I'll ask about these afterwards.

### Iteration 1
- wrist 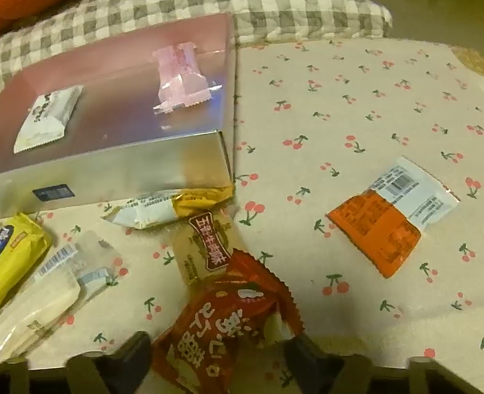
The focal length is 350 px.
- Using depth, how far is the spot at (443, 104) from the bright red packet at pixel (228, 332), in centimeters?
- Roughly 26.0cm
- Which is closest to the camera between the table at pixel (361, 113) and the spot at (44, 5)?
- The table at pixel (361, 113)

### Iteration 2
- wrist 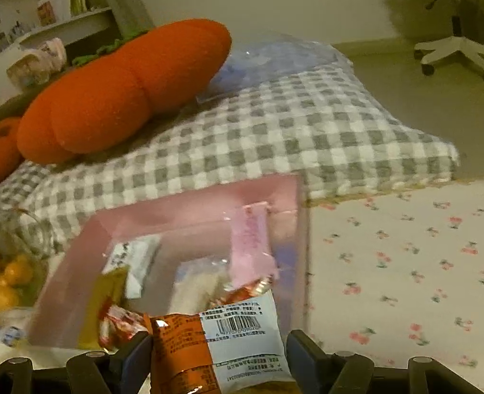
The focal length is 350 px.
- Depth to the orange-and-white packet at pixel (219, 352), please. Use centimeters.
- Roughly 12.1cm
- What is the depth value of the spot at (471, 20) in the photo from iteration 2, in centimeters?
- Roughly 158.2cm
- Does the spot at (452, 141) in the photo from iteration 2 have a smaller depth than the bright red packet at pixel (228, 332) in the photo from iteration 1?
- No

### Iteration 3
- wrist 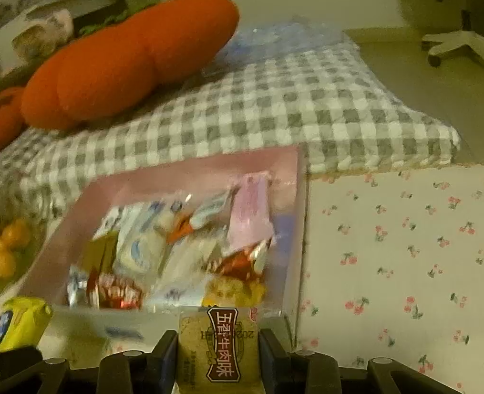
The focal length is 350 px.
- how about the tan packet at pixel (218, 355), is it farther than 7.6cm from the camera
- Yes
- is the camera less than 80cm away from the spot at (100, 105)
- Yes
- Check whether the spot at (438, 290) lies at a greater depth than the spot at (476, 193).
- No
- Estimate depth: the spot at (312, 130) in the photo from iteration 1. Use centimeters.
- Roughly 25.4cm
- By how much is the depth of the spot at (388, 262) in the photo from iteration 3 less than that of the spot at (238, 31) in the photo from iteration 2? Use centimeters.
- 177.8cm
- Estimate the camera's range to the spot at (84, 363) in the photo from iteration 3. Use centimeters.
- Roughly 24.8cm
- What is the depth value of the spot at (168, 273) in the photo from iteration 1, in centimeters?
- Roughly 19.2cm
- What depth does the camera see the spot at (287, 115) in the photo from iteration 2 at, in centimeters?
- Roughly 40.6cm
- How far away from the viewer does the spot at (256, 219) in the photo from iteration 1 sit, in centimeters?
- Roughly 20.9cm
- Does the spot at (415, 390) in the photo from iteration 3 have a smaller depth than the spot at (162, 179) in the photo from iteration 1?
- Yes
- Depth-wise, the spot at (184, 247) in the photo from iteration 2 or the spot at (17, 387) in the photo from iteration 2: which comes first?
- The spot at (17, 387) in the photo from iteration 2
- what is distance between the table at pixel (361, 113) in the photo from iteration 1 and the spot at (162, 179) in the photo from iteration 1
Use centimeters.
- Roughly 16.0cm
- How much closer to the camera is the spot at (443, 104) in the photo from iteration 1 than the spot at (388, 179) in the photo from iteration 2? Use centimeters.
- 9.6cm
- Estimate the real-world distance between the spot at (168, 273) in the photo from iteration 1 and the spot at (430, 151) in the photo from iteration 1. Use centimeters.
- Roughly 19.7cm
